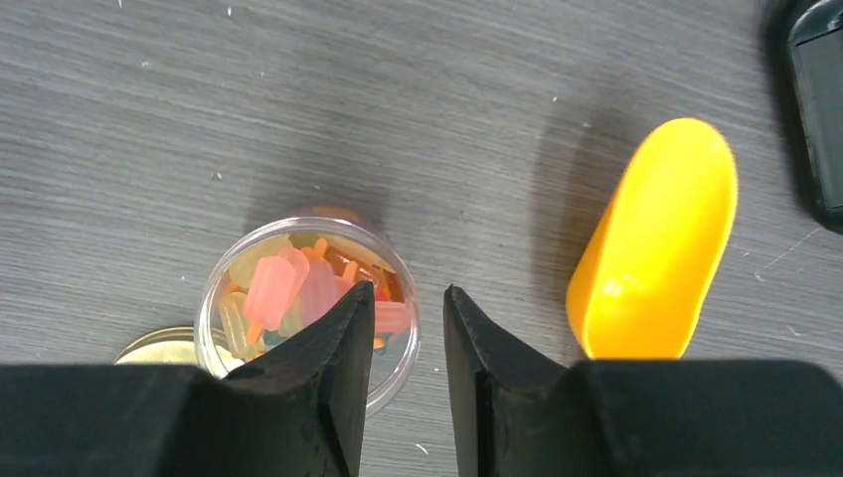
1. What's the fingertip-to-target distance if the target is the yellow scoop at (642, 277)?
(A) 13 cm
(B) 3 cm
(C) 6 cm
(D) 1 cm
A
